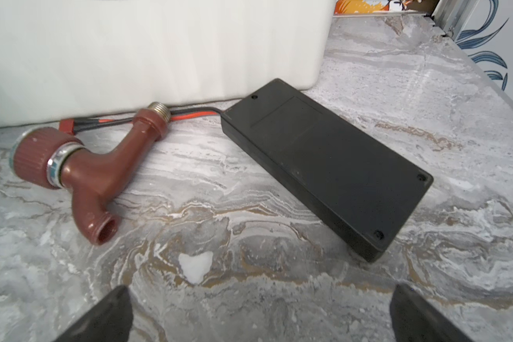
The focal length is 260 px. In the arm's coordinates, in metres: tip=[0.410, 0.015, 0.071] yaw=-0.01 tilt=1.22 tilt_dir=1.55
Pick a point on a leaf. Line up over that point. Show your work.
Leaf: pixel (486, 55)
Going straight down, the gripper lands at: (262, 337)
Gap right in the image: about 0.302 m
Gap up in the image: about 0.306 m
Image right, in the arm's axes = (cos(yaw), sin(yaw)) = (cos(-0.01), sin(-0.01)) = (1.000, -0.010)
Image up, in the arm's axes = (-sin(yaw), cos(yaw)) = (0.010, 1.000)
Move = gap right * image right + gap up * image up = 0.302 * (1.000, -0.010) + 0.306 * (0.010, 1.000) = (0.305, 0.303) m
Goal = tip + move = (0.410, 0.015) + (0.305, 0.303) = (0.715, 0.318) m
Length of the move = sqrt(0.305^2 + 0.303^2) = 0.430 m
Lined up to begin with (within 0.02 m)? 0.430 >= 0.02, so no
